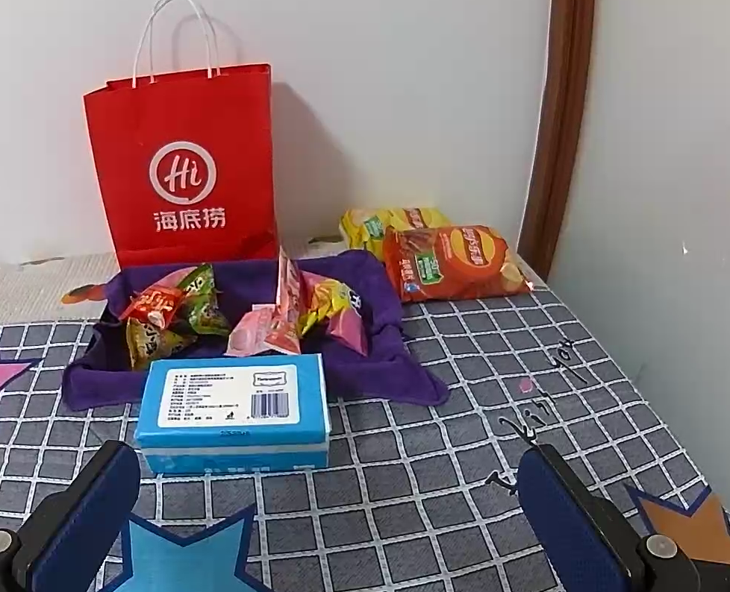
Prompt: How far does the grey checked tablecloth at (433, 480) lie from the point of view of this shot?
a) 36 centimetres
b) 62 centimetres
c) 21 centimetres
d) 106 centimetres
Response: a

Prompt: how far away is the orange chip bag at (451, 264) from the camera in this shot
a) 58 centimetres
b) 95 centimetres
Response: a

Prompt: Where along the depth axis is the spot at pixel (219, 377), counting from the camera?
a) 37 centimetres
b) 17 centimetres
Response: a

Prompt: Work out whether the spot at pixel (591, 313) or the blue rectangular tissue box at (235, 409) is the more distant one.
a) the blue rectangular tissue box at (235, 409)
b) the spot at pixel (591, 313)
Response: b

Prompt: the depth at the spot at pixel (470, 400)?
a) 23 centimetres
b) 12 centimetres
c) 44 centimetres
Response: c

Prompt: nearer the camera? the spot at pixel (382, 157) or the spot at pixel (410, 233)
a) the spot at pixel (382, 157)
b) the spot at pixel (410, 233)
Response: b

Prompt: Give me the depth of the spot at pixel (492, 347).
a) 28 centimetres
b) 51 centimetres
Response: b

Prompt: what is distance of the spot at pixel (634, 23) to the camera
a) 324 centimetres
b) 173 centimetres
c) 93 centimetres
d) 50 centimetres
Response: d

